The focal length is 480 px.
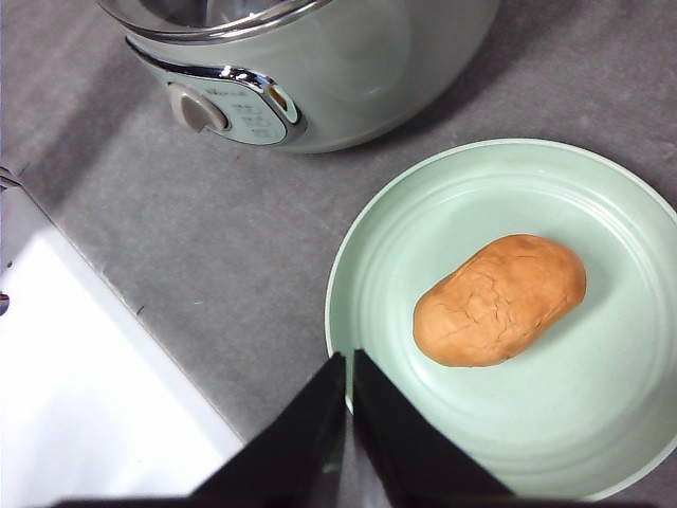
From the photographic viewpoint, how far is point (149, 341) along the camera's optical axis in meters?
0.359

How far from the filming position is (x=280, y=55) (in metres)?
0.240

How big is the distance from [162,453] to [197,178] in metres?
0.207

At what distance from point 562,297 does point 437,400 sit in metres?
0.095

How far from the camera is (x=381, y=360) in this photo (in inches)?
11.50

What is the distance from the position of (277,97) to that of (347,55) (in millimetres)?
45

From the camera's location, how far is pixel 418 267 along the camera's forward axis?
303 mm

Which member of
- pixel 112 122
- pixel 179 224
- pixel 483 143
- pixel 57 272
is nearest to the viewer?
pixel 483 143

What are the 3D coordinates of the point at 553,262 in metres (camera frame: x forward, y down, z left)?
(0.229, 0.005, -0.098)

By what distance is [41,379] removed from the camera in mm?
382

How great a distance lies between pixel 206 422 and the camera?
0.325 m

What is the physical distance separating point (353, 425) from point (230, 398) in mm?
237

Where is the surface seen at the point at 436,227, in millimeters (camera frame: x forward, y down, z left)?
(304, -16, -56)

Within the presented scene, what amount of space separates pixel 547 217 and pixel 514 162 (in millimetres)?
38

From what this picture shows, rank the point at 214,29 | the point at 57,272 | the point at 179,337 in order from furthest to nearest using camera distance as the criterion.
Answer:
1. the point at 57,272
2. the point at 179,337
3. the point at 214,29

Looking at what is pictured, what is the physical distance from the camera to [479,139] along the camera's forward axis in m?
0.318

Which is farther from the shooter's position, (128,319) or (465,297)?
(128,319)

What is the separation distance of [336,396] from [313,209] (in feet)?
0.836

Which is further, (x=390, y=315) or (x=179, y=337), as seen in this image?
(x=179, y=337)

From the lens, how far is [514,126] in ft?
1.024

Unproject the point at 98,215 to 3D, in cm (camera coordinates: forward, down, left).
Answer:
(41.3, -3.2, 21.4)

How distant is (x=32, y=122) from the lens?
48.0 cm

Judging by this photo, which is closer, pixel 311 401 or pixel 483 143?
pixel 311 401
